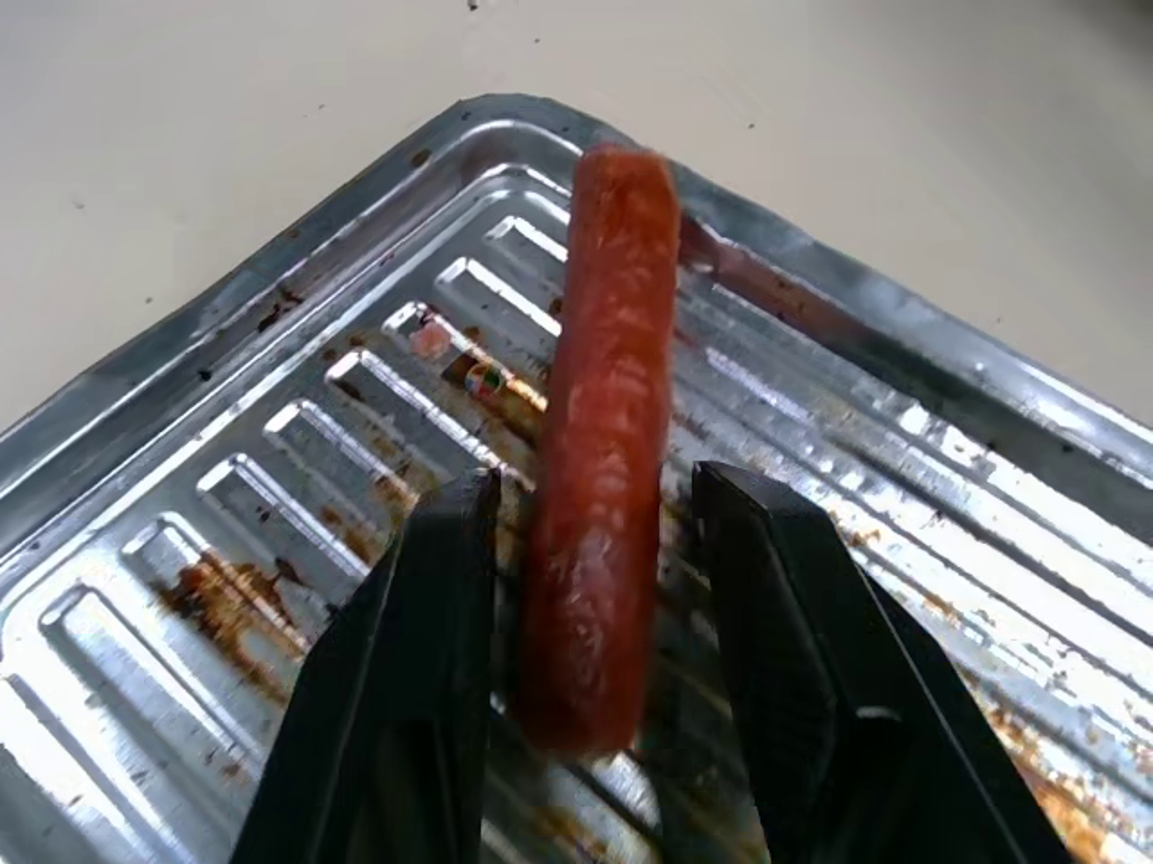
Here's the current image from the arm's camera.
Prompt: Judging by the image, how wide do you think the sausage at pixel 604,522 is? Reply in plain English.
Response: Side to side, the width of the sausage at pixel 604,522 is about 1.7cm.

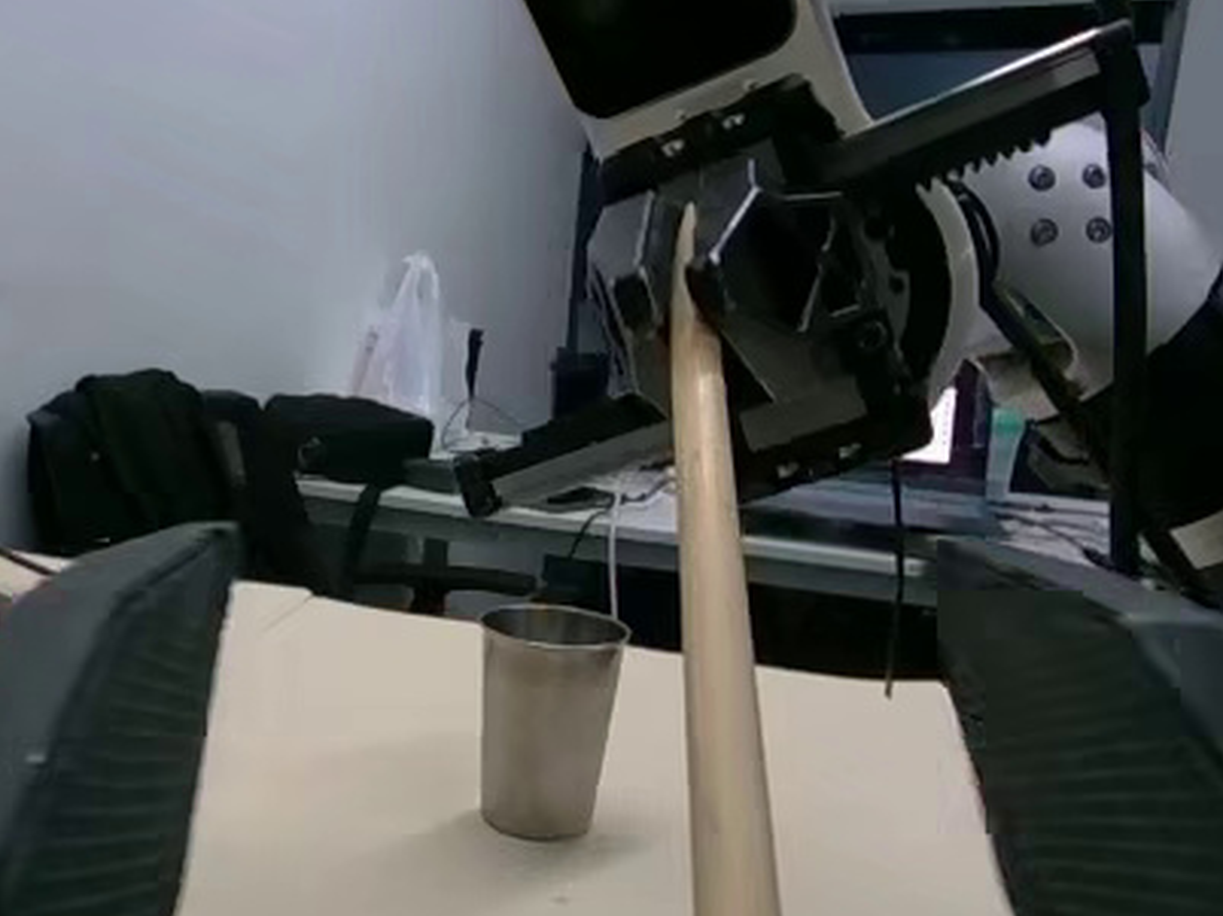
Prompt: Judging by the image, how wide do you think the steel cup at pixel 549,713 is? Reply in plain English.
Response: Side to side, the width of the steel cup at pixel 549,713 is about 5.2cm.

